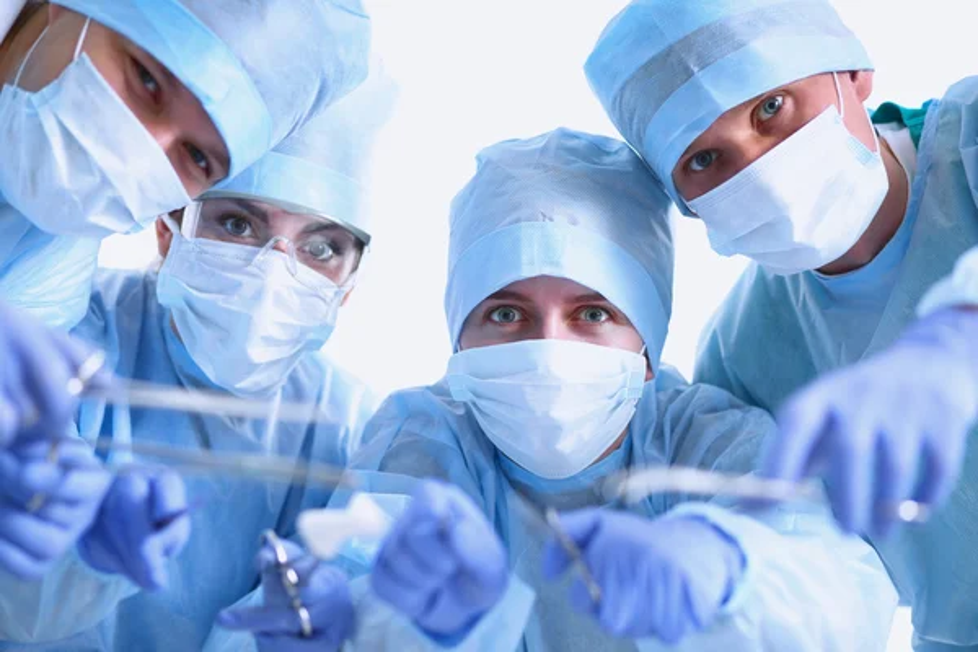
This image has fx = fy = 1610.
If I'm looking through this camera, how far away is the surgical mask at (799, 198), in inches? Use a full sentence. Looking through the camera, the surgical mask at (799, 198) is about 49.5 in away.
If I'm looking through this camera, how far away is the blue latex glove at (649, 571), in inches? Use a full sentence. Looking through the camera, the blue latex glove at (649, 571) is about 39.9 in away.
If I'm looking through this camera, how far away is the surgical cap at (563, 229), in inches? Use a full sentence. Looking through the camera, the surgical cap at (563, 229) is about 51.3 in away.
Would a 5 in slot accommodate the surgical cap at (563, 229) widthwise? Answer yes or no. no
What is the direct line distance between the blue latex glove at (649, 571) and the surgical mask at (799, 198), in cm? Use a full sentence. A string stretched from the blue latex glove at (649, 571) to the surgical mask at (799, 198) would measure 37.8 cm.
